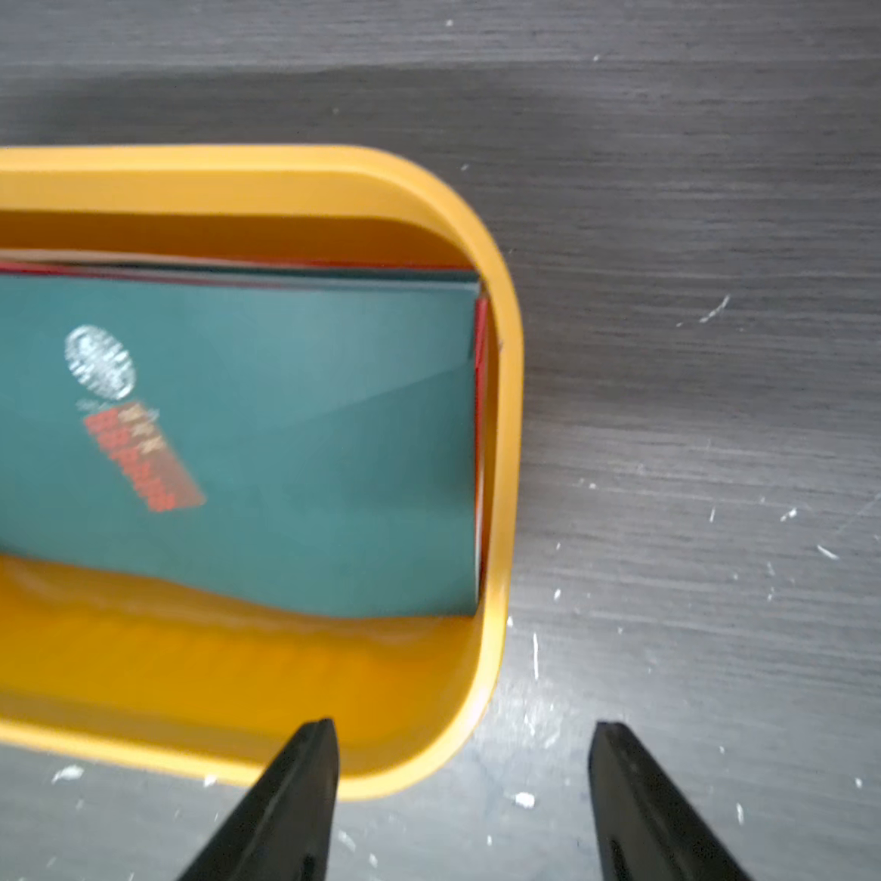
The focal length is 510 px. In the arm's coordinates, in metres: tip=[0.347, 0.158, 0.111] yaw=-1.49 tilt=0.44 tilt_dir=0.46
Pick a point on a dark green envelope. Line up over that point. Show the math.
Dark green envelope: at (304, 385)
Going straight down, the gripper lands at: (527, 580)
Offset right in the picture ≈ -0.055 m
Offset up in the picture ≈ 0.066 m
Picture right, in the arm's axes = (cos(yaw), sin(yaw)) = (cos(-1.49), sin(-1.49)) = (0.081, -0.997)
Picture up, in the arm's axes = (-sin(yaw), cos(yaw)) = (0.997, 0.081)
Move = offset right × picture right + offset up × picture up = -0.055 × (0.081, -0.997) + 0.066 × (0.997, 0.081) = (0.061, 0.060) m
Target = tip + move = (0.347, 0.158) + (0.061, 0.060) = (0.408, 0.218) m
Length of the move = √(0.061² + 0.060²) = 0.086 m
Lined up before the move (within 0.02 m)? 0.086 ≥ 0.02, so no
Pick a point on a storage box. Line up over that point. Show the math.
Storage box: at (153, 675)
Going straight down, the gripper lands at: (527, 580)
Offset right in the picture ≈ -0.130 m
Offset up in the picture ≈ -0.028 m
Picture right, in the arm's axes = (cos(yaw), sin(yaw)) = (cos(-1.49), sin(-1.49)) = (0.081, -0.997)
Picture up, in the arm's axes = (-sin(yaw), cos(yaw)) = (0.997, 0.081)
Move = offset right × picture right + offset up × picture up = -0.130 × (0.081, -0.997) + (-0.028) × (0.997, 0.081) = (-0.038, 0.127) m
Target = tip + move = (0.347, 0.158) + (-0.038, 0.127) = (0.309, 0.285) m
Length of the move = √((-0.038)² + 0.127²) = 0.133 m
Lined up before the move (within 0.02 m)? 0.133 ≥ 0.02, so no
